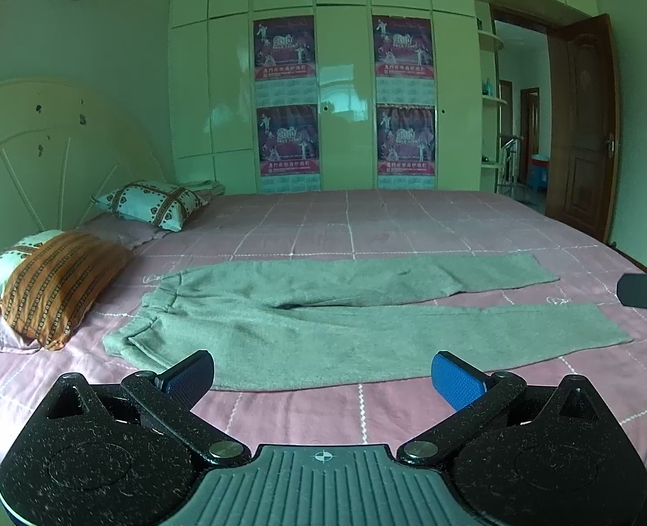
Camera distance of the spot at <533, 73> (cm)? Roughly 424.0 cm from the viewpoint.
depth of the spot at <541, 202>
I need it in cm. About 388.4 cm from the camera.
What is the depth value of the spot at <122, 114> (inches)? The depth is 52.5 in.
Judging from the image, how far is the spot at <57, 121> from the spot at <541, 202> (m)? About 5.039 m, straight-line.
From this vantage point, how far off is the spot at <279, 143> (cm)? Looks like 200.7 cm.
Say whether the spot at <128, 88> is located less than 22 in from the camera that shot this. Nope.
